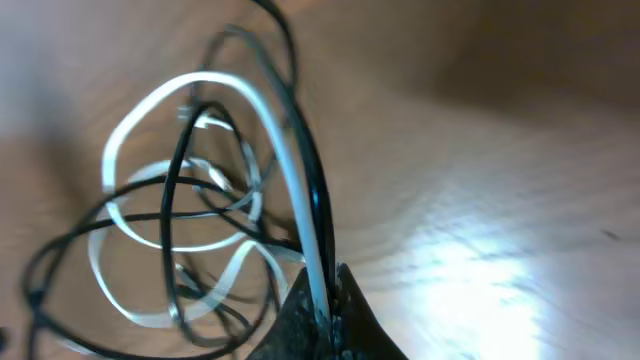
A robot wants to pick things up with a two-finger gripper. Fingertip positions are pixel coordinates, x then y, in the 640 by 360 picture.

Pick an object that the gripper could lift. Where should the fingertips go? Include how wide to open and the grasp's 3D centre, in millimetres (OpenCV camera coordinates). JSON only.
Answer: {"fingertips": [[205, 55], [210, 98]], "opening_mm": 28, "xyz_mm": [-74, -69, 220]}

